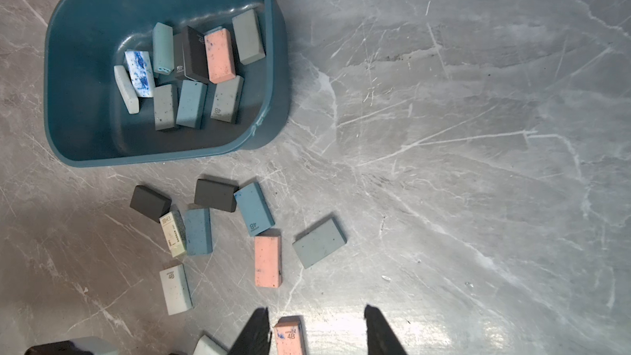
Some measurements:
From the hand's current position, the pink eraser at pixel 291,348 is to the left.
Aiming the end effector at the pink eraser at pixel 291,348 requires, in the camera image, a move down.
